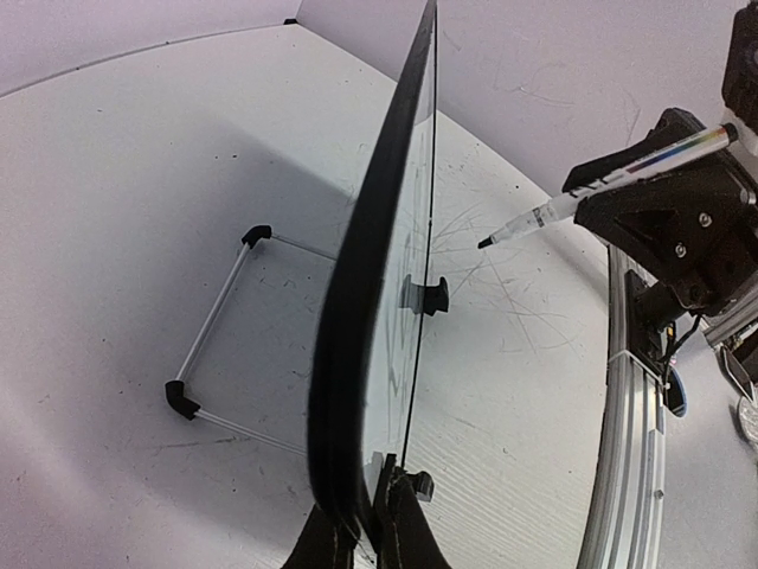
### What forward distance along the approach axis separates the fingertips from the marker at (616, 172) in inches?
3.5 in.

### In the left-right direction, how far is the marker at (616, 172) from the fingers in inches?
Right by 4.1 in.

